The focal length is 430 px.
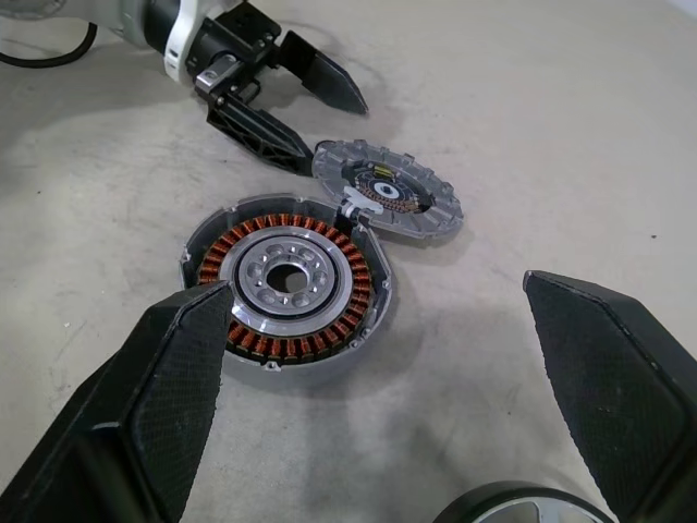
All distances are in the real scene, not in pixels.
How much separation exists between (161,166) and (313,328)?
0.149 metres

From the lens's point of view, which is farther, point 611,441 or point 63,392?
point 63,392

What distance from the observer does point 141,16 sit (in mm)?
251

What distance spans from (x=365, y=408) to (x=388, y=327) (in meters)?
0.042

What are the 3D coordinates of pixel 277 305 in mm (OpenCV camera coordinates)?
(-29, 18, 181)

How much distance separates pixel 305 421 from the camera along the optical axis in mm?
180

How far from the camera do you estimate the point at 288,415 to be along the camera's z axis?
0.590 ft

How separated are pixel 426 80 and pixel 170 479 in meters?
0.357

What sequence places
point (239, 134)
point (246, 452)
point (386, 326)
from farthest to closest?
point (239, 134) > point (386, 326) > point (246, 452)

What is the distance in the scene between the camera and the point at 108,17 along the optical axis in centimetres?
25.5

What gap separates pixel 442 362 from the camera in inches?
8.08

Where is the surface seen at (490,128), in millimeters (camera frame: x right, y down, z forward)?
(111, -104, 327)

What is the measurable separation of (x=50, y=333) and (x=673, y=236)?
35.9 cm

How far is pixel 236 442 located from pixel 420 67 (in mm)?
331

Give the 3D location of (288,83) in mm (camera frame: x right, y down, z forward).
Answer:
(-45, -137, 324)

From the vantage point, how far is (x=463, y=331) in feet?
0.712

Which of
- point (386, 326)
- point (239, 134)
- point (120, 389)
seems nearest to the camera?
point (120, 389)

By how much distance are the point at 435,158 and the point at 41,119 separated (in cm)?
25.3

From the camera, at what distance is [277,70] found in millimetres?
332

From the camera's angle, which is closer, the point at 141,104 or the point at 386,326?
the point at 386,326

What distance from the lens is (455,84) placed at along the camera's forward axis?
359 millimetres

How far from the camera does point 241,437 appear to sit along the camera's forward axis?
172mm

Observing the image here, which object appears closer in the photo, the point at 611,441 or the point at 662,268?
the point at 611,441
